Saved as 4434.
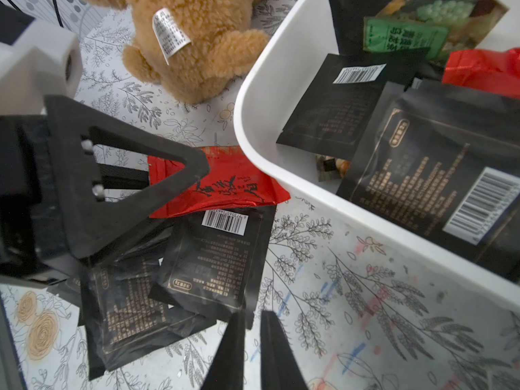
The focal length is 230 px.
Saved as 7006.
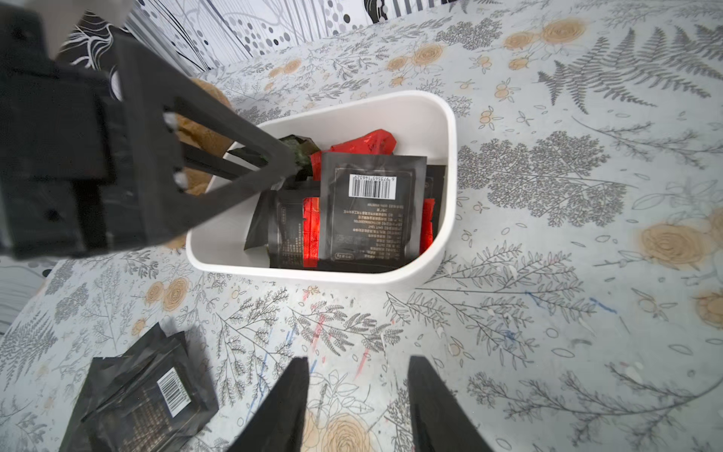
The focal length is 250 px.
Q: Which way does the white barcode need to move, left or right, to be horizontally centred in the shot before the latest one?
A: Left
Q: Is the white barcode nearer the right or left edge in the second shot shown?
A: Left
